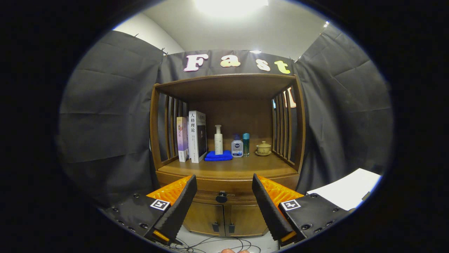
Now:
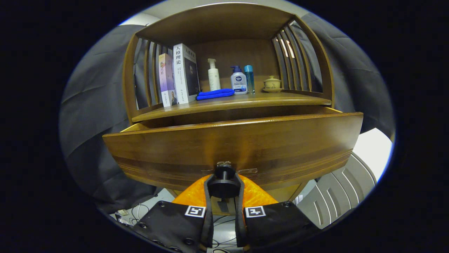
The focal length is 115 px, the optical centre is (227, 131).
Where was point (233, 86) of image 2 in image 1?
[232, 151]
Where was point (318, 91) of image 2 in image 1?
[293, 161]
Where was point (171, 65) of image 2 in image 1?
[186, 128]
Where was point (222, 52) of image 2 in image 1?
[228, 111]
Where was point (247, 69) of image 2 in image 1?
[245, 137]
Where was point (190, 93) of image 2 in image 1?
[200, 154]
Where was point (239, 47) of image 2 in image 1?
[242, 110]
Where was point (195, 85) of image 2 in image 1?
[204, 145]
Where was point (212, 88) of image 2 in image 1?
[216, 150]
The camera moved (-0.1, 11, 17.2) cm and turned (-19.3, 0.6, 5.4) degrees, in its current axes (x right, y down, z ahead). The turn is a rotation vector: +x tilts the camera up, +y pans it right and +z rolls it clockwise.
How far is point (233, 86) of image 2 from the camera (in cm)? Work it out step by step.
Match in image 1: (232, 151)
Lens distortion: too large to triangulate
Estimated depth ≈ 41.0 cm
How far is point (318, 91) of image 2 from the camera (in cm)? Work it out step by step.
Match in image 1: (293, 161)
Lens distortion: too large to triangulate
Estimated depth ≈ 23.9 cm
